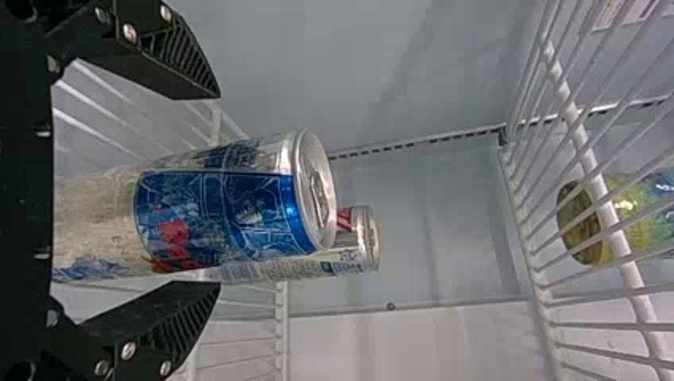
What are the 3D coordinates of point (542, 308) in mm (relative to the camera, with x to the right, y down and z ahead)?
(194, 116, 331)

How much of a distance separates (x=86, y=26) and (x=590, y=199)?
27.0 centimetres

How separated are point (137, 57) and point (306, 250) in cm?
9.3

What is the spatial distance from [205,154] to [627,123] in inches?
17.97

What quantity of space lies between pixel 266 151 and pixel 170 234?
4.9cm

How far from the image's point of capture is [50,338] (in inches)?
3.20

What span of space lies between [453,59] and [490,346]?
279 mm

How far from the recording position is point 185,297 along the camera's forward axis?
14.5 cm

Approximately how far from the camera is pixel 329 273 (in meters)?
0.261

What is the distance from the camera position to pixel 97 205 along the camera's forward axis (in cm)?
14.0

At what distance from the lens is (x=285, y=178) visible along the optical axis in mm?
123

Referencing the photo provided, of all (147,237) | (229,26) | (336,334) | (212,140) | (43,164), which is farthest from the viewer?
(336,334)

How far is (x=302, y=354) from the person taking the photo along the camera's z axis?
0.389m

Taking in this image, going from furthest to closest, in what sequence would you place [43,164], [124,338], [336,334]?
[336,334] → [124,338] → [43,164]

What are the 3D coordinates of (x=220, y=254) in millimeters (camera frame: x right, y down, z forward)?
(-49, 26, 137)

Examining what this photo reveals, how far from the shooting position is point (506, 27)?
263 millimetres

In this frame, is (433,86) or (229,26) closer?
(229,26)

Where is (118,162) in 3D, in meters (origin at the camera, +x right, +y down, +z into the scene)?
(-0.287, -0.034, 0.440)

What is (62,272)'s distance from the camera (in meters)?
0.149

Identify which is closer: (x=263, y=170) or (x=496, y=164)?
(x=263, y=170)

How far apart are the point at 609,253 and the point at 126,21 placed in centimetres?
27.6

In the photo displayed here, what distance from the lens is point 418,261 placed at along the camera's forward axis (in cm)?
40.9
